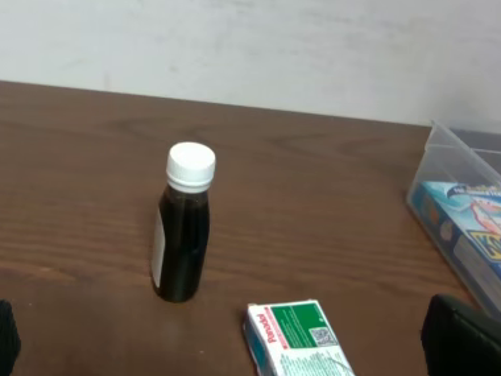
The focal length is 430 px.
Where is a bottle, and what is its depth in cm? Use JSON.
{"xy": [182, 227], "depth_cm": 27.7}
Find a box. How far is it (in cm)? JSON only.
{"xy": [305, 371], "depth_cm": 24.2}
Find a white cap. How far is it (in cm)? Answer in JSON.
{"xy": [190, 166], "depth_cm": 25.9}
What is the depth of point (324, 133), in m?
0.593
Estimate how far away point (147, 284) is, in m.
0.321
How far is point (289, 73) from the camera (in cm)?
61.0
